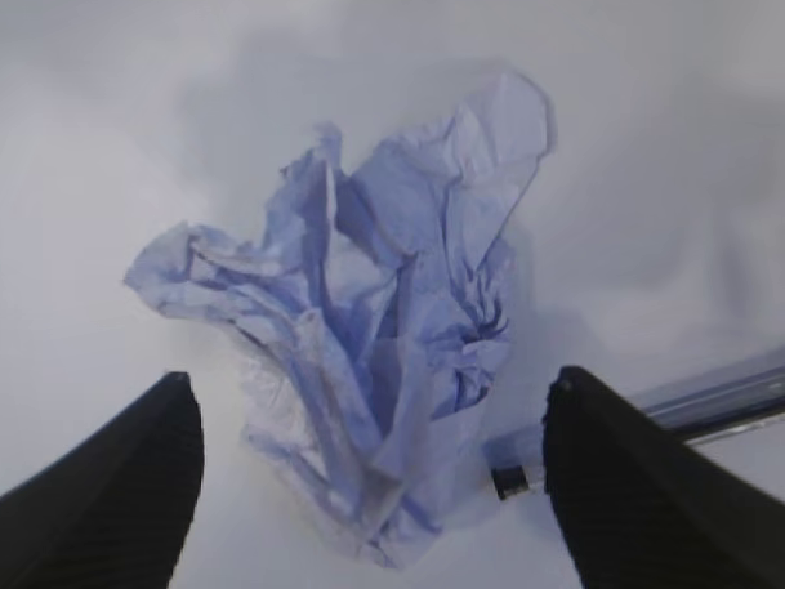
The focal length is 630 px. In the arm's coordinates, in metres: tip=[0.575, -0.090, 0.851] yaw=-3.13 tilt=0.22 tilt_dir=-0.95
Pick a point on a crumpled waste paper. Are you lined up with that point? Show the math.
Crumpled waste paper: pixel (373, 344)
Going straight down, the gripper lands at: (369, 387)
Offset right in the image ~ 0.000 m
Offset up in the image ~ 0.007 m
Image right, in the arm's axes = (cos(yaw), sin(yaw)) = (cos(-3.13), sin(-3.13)) = (-1.000, -0.012)
Image up, in the arm's axes = (-sin(yaw), cos(yaw)) = (0.012, -1.000)
Move = offset right * image right + offset up * image up = 0.000 * (-1.000, -0.012) + 0.007 * (0.012, -1.000) = (0.000, -0.007) m
New position = tip + move = (0.575, -0.090) + (0.000, -0.007) = (0.575, -0.097) m
Length of the move = sqrt(0.000**2 + (-0.007)**2) = 0.007 m
Lined up (within 0.02 m)? 0.007 < 0.02, so yes
